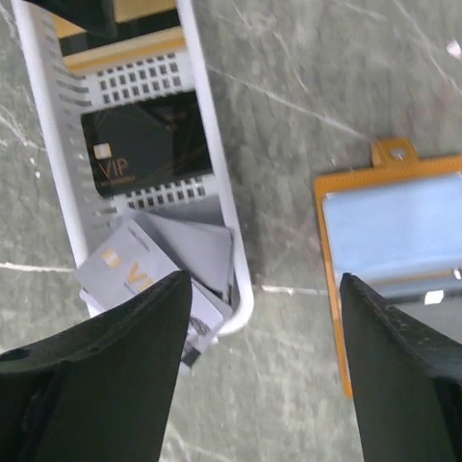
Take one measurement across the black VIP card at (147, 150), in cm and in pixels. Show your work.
True size ≈ 5.5 cm
Endpoints: (137, 103), (155, 185)
Size in the image = √((155 − 137)² + (185 − 103)²) = 84 px
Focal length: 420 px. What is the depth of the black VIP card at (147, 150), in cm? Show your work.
Distance from the camera = focal length × true size / size in the image = 420 × 5.5 / 84 = 27.5 cm
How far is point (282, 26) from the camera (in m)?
0.282
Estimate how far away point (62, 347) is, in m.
0.080
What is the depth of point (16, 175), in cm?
30.3
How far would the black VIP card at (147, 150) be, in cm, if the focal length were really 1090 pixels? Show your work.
Distance from the camera = focal length × true size / size in the image = 1090 × 5.5 / 84 = 71.4 cm
